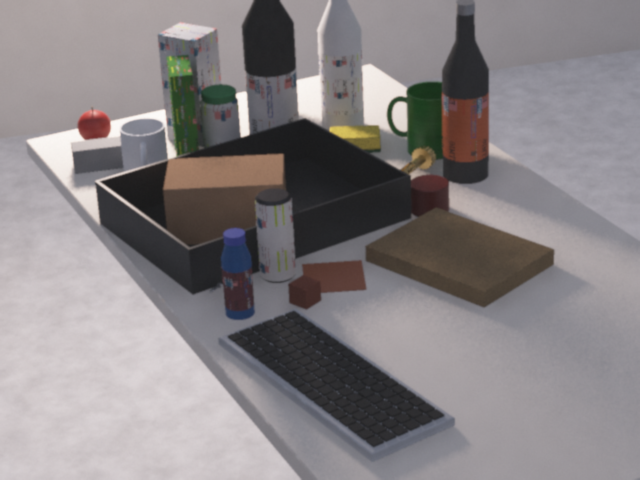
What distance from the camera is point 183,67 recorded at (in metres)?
2.72

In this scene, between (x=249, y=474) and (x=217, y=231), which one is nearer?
(x=217, y=231)

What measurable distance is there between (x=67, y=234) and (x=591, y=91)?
5.869 feet

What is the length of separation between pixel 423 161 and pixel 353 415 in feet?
2.52

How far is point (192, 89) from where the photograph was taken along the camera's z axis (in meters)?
2.70

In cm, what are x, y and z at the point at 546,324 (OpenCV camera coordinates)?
(31.5, 11.8, 225.7)

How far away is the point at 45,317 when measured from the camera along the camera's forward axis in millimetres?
4034

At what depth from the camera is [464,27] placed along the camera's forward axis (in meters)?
2.57

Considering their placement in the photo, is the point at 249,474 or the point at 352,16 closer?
the point at 352,16

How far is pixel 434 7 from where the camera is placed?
5236 mm

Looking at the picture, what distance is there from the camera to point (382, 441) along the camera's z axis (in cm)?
199.0

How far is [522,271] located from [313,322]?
0.32 meters

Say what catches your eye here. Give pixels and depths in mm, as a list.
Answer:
- jar [219,114]: 2743 mm

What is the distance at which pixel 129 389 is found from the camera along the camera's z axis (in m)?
3.72

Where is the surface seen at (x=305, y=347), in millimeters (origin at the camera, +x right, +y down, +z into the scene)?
(-20, 146, 2200)

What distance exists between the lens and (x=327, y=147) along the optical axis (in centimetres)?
271.7

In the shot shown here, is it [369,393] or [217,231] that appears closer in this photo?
[369,393]

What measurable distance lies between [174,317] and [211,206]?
0.23 meters
